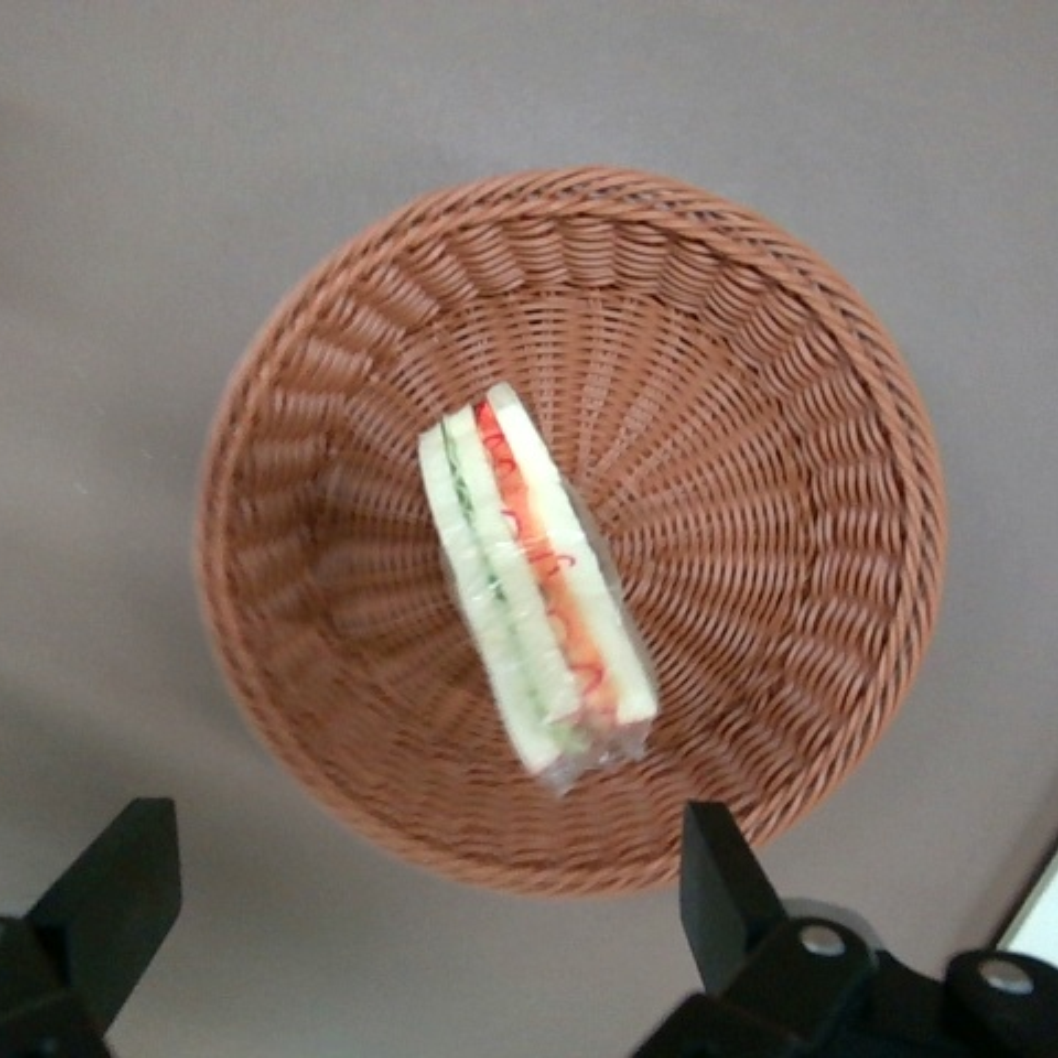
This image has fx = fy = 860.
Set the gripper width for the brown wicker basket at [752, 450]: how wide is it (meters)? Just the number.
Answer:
0.287
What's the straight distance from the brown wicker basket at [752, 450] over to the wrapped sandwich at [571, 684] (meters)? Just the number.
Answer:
0.147
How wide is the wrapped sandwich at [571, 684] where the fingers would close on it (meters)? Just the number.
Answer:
0.054
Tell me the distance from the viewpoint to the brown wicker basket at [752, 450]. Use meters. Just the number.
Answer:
0.361
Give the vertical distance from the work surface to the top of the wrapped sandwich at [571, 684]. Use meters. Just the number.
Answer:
0.128
